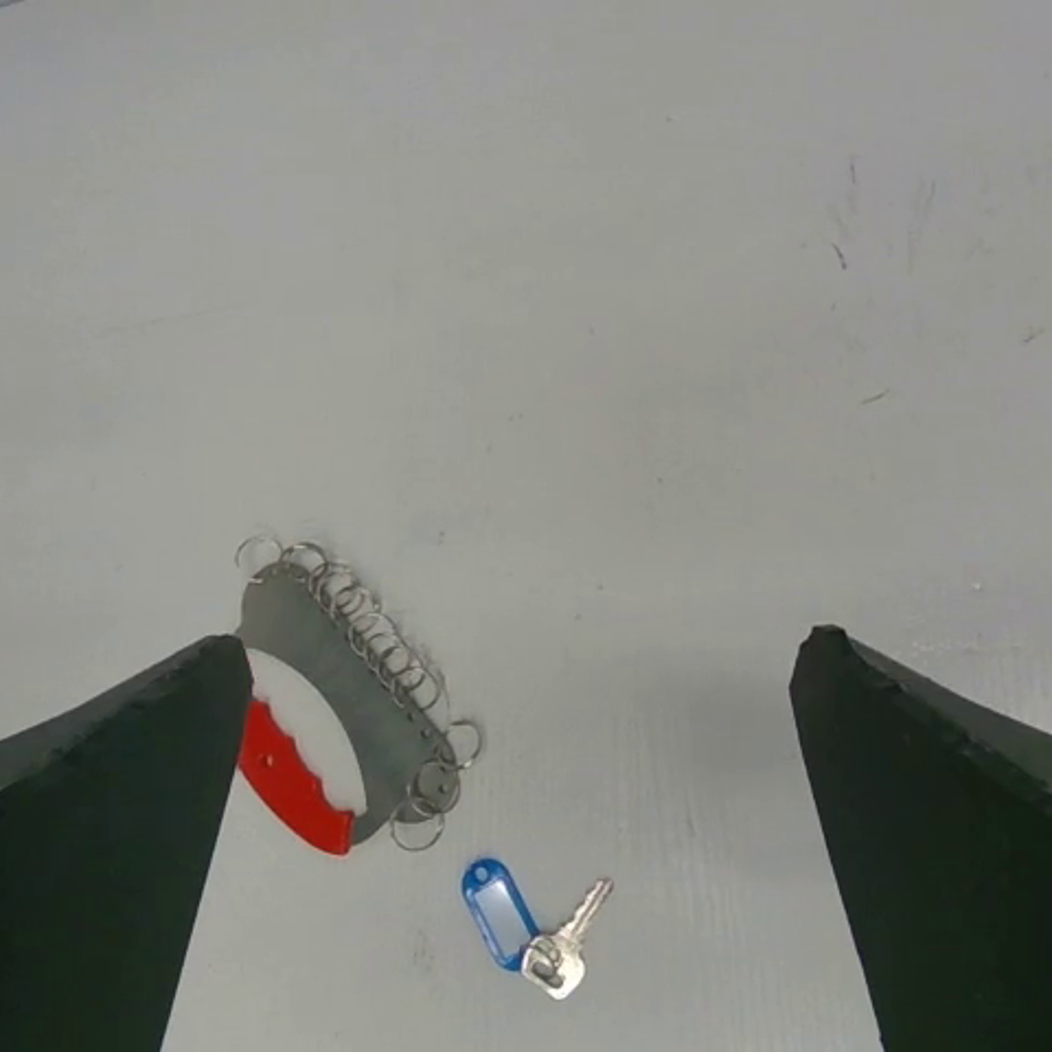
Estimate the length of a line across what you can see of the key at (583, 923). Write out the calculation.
Physical span: about 5.3 cm
Endpoints: (537, 985), (612, 886)
Span in pixels = sqrt((612 - 537)^2 + (985 - 886)^2) = 124 px
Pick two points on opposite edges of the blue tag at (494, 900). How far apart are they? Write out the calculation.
Physical span: about 4.3 cm
Endpoints: (476, 860), (520, 955)
Span in pixels = sqrt((520 - 476)^2 + (955 - 860)^2) = 105 px
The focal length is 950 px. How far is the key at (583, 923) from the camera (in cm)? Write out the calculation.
Depth = focal length * physical span / span in pixels = 950 * 5.3 / 124 = 40.6 cm
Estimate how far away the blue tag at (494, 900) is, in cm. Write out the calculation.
Depth = focal length * physical span / span in pixels = 950 * 4.3 / 105 = 38.9 cm
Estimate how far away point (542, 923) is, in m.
0.402
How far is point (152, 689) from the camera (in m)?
0.115
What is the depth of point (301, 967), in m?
0.430
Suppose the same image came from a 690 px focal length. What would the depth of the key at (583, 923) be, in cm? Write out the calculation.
Depth = focal length * physical span / span in pixels = 690 * 5.3 / 124 = 29.5 cm
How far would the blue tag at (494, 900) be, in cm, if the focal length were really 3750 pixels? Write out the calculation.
Depth = focal length * physical span / span in pixels = 3750 * 4.3 / 105 = 153.6 cm
